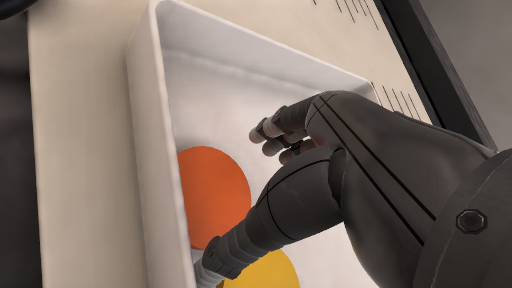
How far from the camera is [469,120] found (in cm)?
93.9

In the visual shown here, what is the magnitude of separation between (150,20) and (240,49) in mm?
88

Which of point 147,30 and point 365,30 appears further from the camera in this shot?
point 365,30

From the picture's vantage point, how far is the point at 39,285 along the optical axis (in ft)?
0.44

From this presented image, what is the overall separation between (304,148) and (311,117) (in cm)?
7.1

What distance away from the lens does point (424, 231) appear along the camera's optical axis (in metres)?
0.05

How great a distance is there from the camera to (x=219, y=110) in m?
0.21

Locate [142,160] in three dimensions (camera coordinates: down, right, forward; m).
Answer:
(0.009, -0.064, 0.147)

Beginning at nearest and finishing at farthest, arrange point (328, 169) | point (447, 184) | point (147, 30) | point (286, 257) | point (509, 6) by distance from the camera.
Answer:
point (447, 184)
point (328, 169)
point (147, 30)
point (286, 257)
point (509, 6)

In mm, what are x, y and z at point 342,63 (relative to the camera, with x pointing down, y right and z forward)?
(-138, 149, 446)

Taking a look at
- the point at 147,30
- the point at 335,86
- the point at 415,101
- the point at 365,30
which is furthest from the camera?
the point at 415,101

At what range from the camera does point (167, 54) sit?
0.20 m

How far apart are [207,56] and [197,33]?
0.093 feet

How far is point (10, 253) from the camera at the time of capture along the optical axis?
0.429 feet

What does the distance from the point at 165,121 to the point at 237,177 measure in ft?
0.26

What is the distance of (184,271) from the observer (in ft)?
0.35

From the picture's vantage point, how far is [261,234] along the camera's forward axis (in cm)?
9.3

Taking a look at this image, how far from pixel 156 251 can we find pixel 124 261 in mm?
24

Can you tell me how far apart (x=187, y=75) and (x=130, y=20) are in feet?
0.19

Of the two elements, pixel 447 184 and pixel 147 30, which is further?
pixel 147 30

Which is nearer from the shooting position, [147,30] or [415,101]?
[147,30]

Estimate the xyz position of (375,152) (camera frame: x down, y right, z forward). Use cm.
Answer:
(0.2, 3.0, 6.5)

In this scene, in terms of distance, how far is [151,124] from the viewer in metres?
0.14
